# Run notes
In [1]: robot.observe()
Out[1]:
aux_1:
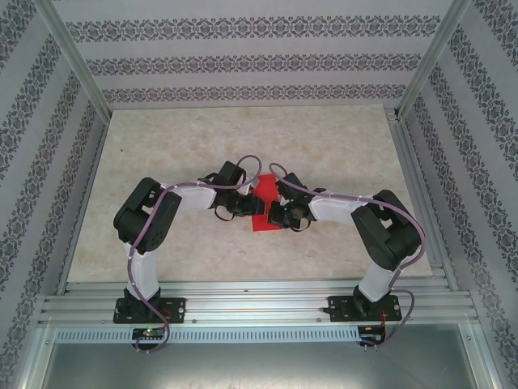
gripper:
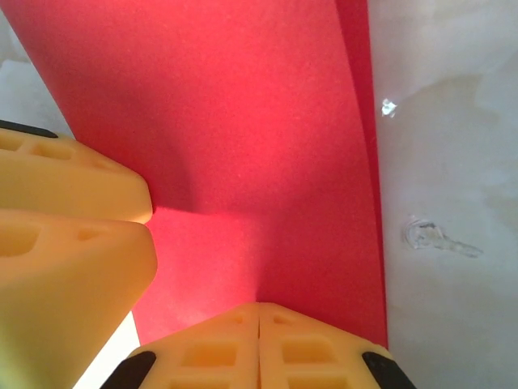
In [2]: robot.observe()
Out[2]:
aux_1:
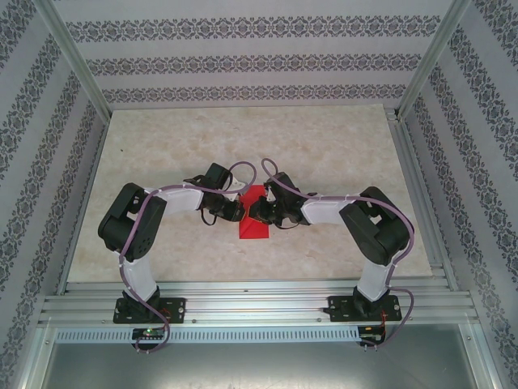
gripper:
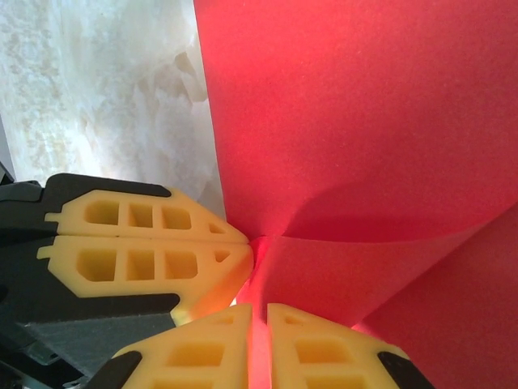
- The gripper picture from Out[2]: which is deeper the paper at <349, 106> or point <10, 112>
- Point <10, 112>.
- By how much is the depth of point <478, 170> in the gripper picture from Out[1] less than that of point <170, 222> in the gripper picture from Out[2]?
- 0.049 m.
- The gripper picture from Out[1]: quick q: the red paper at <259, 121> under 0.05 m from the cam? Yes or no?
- No.
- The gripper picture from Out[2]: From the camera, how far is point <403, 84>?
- 0.069 m.
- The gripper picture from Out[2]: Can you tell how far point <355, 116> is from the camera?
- 0.080 m.
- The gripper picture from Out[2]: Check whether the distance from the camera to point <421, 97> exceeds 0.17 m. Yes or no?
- No.
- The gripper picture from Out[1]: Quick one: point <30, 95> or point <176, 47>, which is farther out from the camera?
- Point <30, 95>.
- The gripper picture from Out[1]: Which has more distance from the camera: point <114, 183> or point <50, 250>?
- Point <114, 183>.
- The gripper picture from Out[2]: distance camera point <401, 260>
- 0.071 m.
